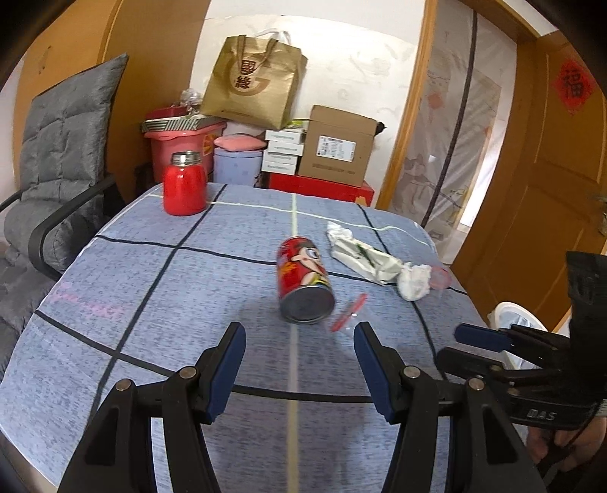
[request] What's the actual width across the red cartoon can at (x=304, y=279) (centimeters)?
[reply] About 4.8 centimeters, judging by the image.
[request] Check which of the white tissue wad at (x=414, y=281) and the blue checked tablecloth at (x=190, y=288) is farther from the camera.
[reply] I think the white tissue wad.
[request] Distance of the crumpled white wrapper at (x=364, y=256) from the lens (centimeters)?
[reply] Estimated at 28.8 centimeters.
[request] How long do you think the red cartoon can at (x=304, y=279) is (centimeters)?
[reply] Probably 9.4 centimeters.
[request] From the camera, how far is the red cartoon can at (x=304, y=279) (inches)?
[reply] Roughly 7.9 inches.
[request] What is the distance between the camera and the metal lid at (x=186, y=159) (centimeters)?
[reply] About 32.1 centimeters.
